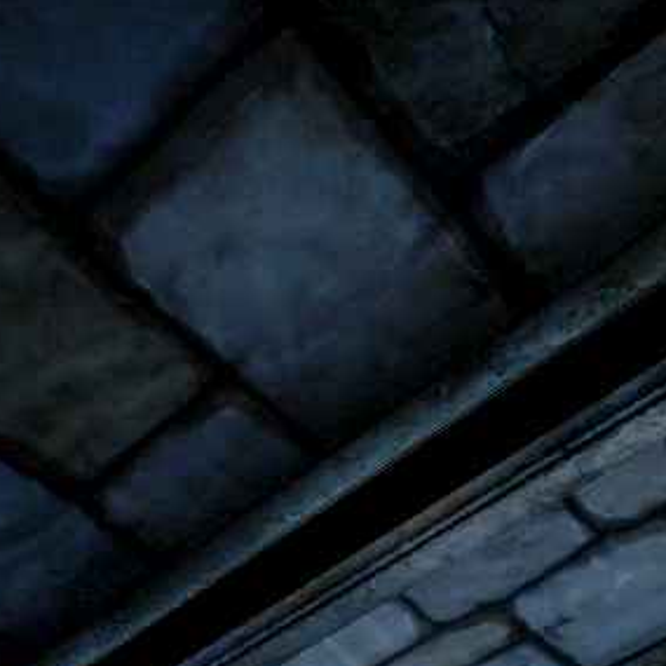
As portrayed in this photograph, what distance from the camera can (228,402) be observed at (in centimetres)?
138

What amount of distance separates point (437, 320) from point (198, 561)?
28.7 inches

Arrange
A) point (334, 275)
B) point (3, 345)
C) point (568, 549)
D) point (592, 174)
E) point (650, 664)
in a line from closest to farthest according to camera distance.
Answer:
1. point (592, 174)
2. point (334, 275)
3. point (3, 345)
4. point (568, 549)
5. point (650, 664)

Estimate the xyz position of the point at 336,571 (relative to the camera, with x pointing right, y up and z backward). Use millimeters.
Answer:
(12, -537, -1627)

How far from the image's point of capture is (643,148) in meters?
1.14

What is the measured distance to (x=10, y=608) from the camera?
1.66 m

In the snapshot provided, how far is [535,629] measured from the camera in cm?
166

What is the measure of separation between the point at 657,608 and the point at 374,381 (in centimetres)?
92

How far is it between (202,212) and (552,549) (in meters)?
0.99

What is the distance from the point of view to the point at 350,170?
1179 mm

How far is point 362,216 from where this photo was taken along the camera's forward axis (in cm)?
121

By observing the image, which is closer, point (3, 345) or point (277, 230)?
point (277, 230)

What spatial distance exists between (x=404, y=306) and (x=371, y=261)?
0.10 meters

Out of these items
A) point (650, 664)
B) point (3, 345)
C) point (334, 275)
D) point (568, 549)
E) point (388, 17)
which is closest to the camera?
point (388, 17)

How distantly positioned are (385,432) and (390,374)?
118 mm

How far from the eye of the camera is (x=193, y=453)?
4.71 feet

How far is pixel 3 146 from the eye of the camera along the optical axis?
3.88 ft

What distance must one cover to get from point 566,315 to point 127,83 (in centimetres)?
75

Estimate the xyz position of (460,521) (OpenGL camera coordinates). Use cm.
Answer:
(27, -40, -150)

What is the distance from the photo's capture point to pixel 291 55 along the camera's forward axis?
3.65 ft

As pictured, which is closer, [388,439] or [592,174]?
[592,174]

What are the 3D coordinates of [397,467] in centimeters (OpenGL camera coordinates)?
(16, -32, -173)

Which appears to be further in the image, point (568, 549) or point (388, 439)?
point (568, 549)
